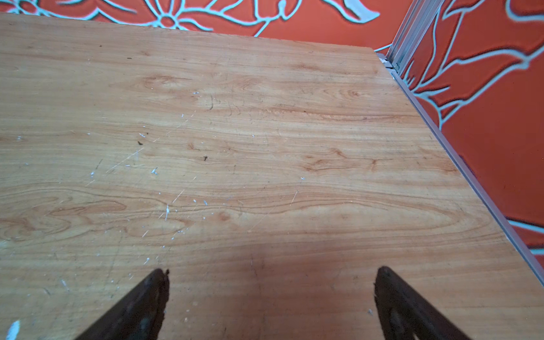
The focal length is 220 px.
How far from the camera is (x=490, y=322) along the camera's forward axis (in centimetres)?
16.7

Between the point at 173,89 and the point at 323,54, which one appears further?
the point at 323,54

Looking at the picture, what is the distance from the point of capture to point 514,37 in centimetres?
26.5

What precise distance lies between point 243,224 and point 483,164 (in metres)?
0.34

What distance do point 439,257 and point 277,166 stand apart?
15.9 centimetres

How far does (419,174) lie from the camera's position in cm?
24.3

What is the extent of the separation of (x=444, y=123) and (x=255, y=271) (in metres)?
0.39

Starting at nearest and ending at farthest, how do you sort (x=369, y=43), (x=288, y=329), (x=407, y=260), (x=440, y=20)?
(x=288, y=329) < (x=407, y=260) < (x=440, y=20) < (x=369, y=43)

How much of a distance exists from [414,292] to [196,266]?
13.8cm

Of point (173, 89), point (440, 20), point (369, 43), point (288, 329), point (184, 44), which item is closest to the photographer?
point (288, 329)

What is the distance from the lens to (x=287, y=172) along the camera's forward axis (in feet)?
0.73

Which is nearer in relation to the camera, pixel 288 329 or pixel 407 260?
pixel 288 329

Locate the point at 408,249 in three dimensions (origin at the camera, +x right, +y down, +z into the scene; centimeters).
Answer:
(11.7, 6.3, 19.1)

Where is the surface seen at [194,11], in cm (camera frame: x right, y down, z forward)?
(-14.1, -27.2, 37.6)

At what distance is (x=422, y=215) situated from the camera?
0.21 m

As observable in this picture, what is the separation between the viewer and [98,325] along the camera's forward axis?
0.07 m

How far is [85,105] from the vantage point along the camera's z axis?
0.24 m

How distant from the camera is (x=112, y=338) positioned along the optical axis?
0.218ft

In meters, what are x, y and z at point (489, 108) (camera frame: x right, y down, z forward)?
(0.301, -0.080, 0.296)

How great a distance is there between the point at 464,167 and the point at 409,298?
1.080 feet

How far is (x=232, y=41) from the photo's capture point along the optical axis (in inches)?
14.58

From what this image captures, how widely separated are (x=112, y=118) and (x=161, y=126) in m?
0.05

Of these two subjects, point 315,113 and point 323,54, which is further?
point 323,54
